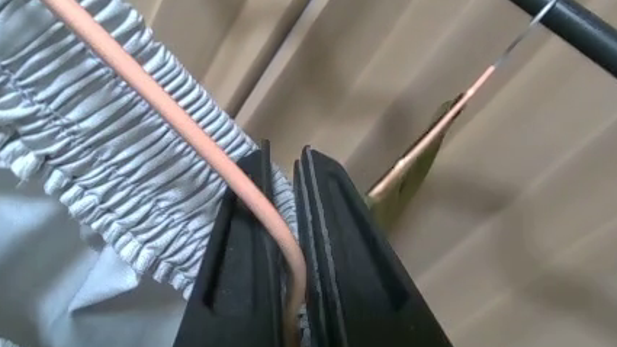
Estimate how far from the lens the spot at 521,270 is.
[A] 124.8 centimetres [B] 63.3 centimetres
[B] 63.3 centimetres
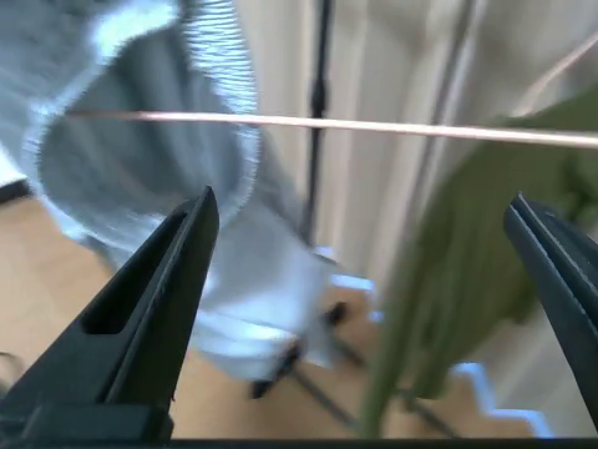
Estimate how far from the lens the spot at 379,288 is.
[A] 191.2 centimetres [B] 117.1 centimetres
[B] 117.1 centimetres
